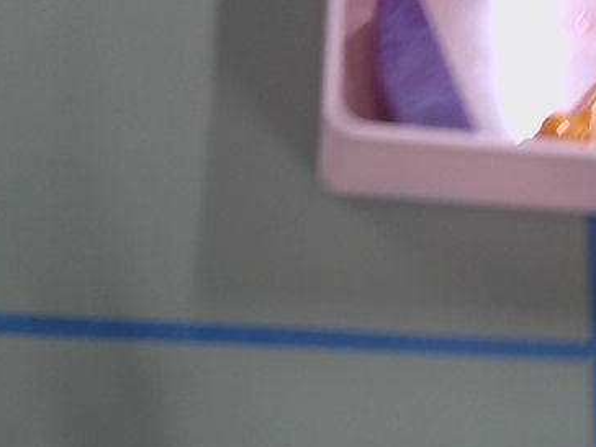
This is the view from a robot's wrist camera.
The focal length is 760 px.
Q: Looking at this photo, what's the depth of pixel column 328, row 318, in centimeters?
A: Somewhere near 38.2 cm.
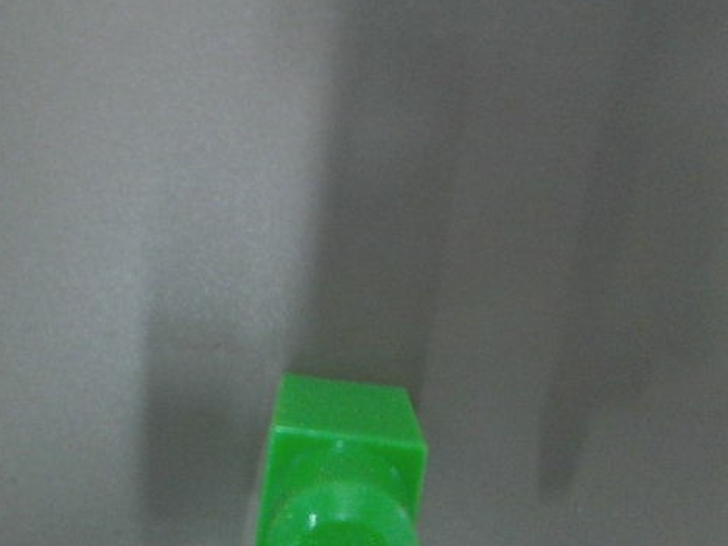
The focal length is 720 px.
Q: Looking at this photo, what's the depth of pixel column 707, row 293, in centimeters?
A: Somewhere near 17.9 cm.
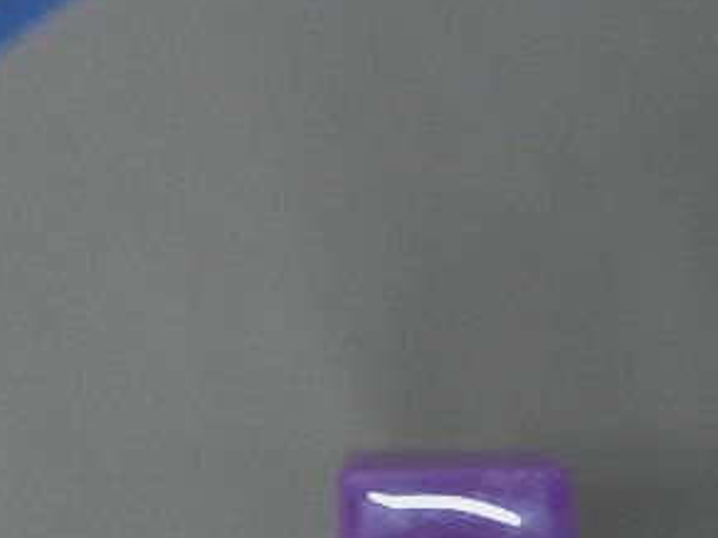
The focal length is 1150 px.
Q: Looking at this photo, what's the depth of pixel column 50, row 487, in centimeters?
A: Somewhere near 20.5 cm.
